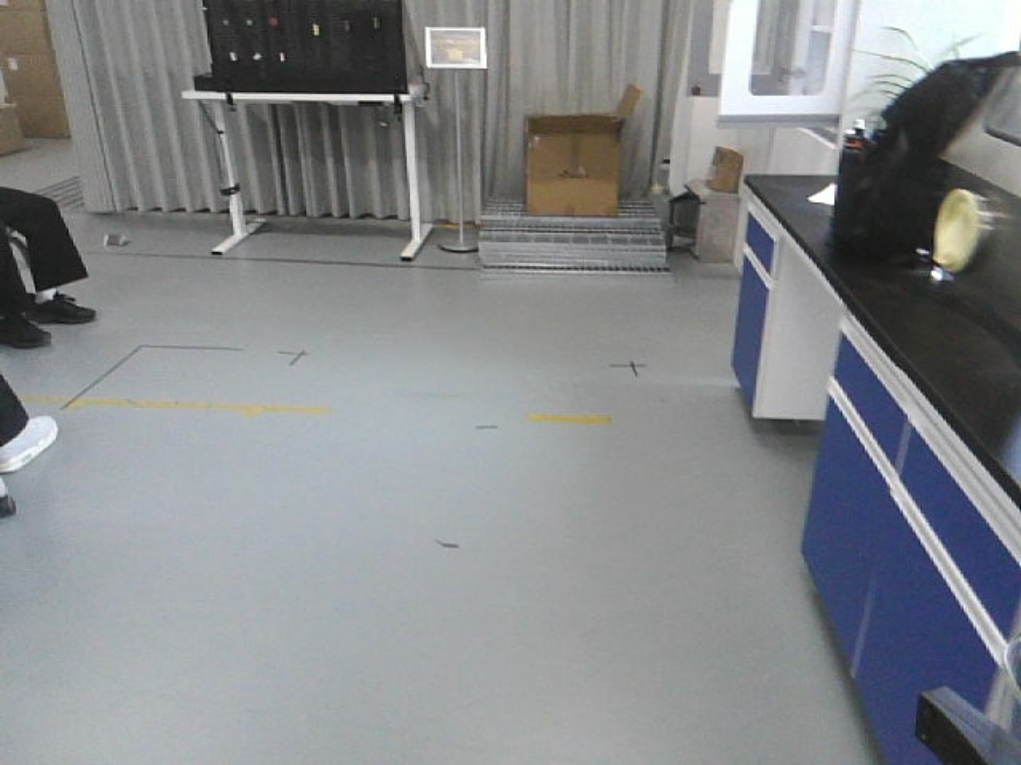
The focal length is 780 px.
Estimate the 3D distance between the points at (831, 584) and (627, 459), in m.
0.882
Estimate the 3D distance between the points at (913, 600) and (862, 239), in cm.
85.8
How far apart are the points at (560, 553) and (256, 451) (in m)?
1.061
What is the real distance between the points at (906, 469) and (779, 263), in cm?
116.0
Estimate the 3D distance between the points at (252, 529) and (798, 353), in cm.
170.2
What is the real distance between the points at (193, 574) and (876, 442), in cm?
163.9
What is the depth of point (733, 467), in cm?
242.0
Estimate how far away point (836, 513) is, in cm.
161.7
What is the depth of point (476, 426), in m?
2.462
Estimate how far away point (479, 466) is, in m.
2.391
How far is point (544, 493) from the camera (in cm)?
228.8
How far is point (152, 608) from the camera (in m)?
1.852
